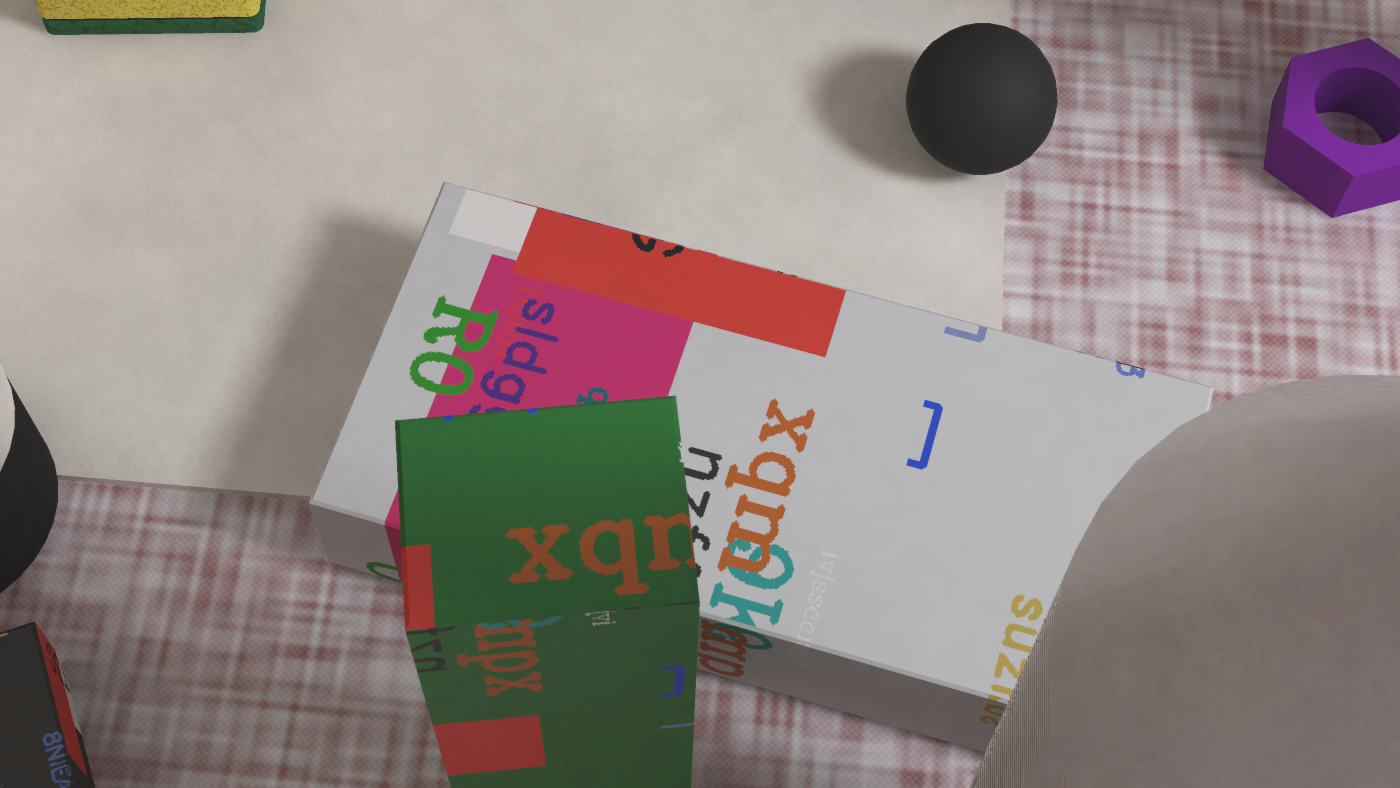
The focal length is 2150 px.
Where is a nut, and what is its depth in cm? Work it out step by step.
Position in the image: (1322, 153)
Opposite edges: (1331, 47), (1331, 217)
Size in the image = 217 - 47 = 170 px
Real size ≈ 4.5 cm
Depth = focal length × real size / size in the image = 2150 × 4.5 / 170 = 56.9 cm
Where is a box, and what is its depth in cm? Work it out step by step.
Position in the image: (552, 593)
Opposite edges: (404, 605), (698, 590)
Size in the image = √((698 - 404)² + (605 - 590)²) = 294 px
Real size ≈ 4.3 cm
Depth = focal length × real size / size in the image = 2150 × 4.3 / 294 = 31.4 cm
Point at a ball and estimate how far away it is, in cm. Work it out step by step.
Position in the image: (981, 98)
Opposite edges: (906, 99), (1057, 99)
Size in the image = 1057 - 906 = 151 px
Real size ≈ 3.8 cm
Depth = focal length × real size / size in the image = 2150 × 3.8 / 151 = 54.1 cm
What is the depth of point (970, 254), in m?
0.555
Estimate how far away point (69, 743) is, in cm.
47.3
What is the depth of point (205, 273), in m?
0.548
